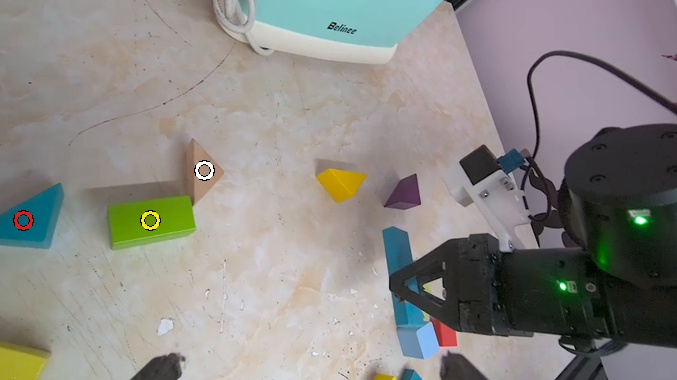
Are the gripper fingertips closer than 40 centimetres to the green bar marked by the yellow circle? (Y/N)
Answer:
Y.
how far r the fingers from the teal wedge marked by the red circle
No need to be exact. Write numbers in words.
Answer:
Twenty-two centimetres.
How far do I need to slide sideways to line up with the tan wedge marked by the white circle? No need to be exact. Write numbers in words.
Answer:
Left: nine centimetres.
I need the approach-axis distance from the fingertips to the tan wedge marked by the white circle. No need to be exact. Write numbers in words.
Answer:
Twenty centimetres.
